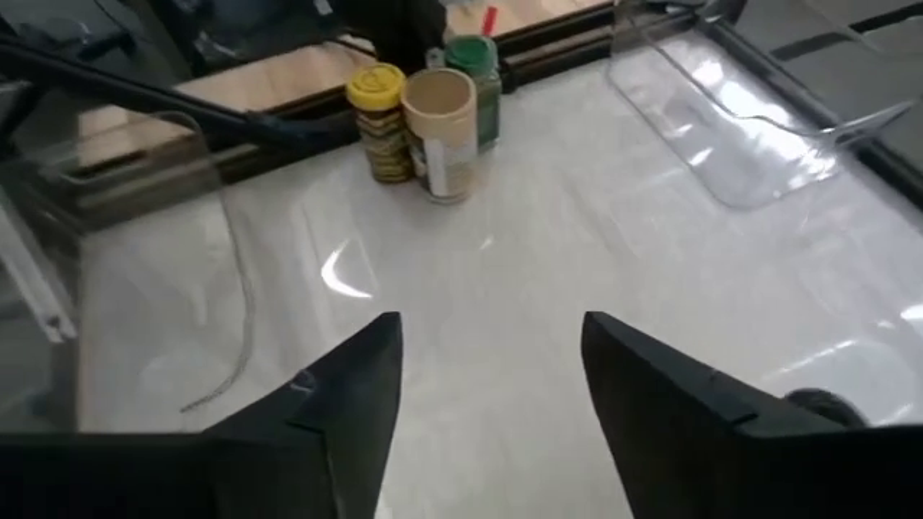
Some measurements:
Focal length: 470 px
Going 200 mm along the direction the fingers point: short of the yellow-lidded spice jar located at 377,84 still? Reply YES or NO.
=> YES
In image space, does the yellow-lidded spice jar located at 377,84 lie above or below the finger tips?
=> Above
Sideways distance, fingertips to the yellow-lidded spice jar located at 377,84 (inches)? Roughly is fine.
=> Left: 3 in
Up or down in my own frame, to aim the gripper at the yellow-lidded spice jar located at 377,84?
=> Up
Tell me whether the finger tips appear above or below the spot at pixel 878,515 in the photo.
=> Above
